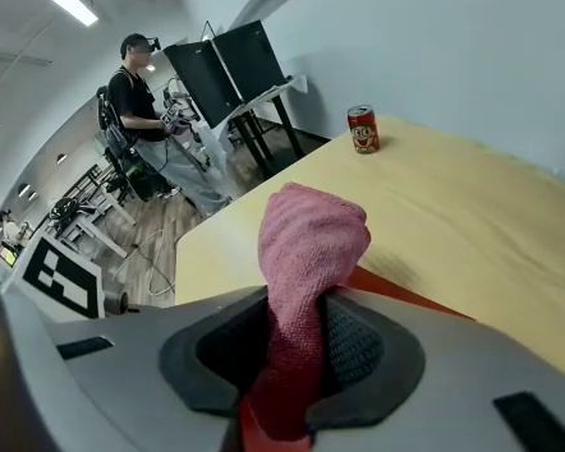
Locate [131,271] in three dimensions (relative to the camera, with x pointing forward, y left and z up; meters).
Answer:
(1.842, 1.620, -0.546)

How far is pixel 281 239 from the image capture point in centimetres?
11.1

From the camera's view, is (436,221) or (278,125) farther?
(278,125)

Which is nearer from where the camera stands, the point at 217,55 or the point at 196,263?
the point at 196,263

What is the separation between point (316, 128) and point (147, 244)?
226.1 centimetres

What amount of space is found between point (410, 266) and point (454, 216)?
93 mm

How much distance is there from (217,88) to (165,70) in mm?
3551

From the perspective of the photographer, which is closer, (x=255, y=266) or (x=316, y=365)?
(x=316, y=365)

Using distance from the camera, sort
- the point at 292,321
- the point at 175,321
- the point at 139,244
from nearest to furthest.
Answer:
the point at 175,321, the point at 292,321, the point at 139,244

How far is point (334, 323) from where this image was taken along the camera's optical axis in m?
0.084

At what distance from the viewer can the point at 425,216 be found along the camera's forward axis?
22.0 cm

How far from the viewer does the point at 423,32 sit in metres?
0.413

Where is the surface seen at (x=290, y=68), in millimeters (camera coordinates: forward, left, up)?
(1373, -54, 1406)

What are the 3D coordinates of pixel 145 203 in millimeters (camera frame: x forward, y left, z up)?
(2883, 2293, 288)

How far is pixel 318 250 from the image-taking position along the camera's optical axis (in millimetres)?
101

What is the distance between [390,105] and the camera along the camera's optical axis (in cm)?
85.0

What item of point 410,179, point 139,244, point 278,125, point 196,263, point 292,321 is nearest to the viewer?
point 292,321

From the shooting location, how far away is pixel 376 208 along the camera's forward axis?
0.264 meters

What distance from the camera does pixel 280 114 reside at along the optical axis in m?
1.535

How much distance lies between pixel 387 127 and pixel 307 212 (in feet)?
1.318

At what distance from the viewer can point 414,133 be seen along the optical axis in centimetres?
31.6

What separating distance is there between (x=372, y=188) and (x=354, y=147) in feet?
0.458

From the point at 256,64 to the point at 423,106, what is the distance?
1070 mm
